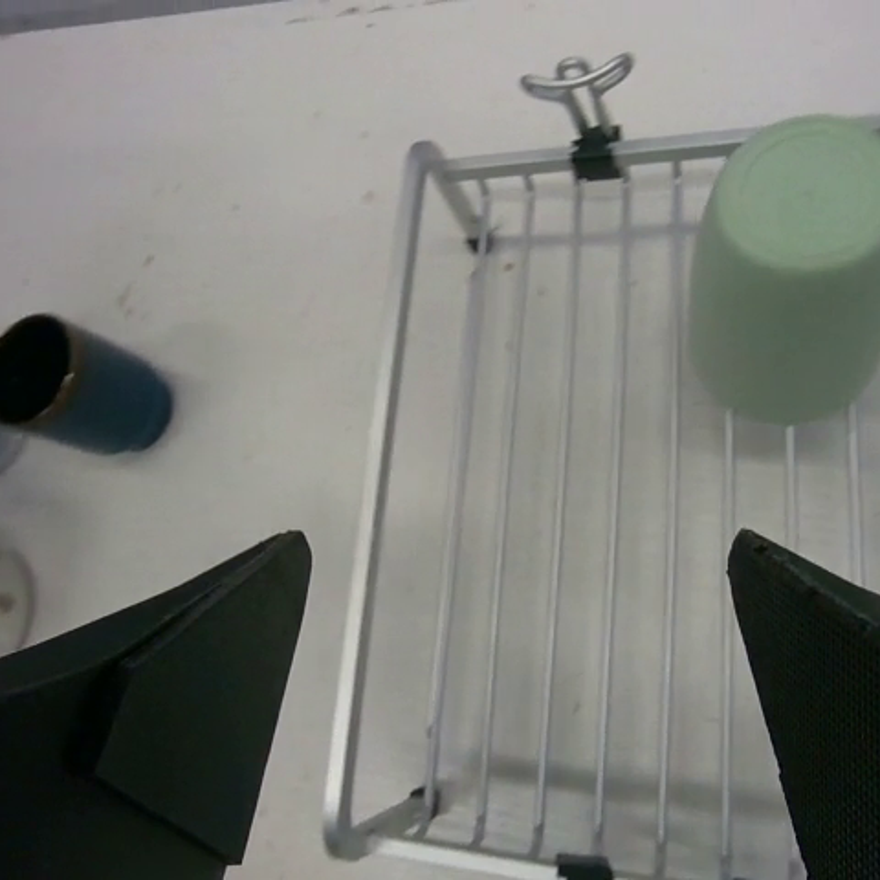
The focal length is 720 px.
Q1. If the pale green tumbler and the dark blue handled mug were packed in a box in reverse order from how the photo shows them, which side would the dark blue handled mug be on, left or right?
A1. right

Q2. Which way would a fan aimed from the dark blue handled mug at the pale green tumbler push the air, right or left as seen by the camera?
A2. right

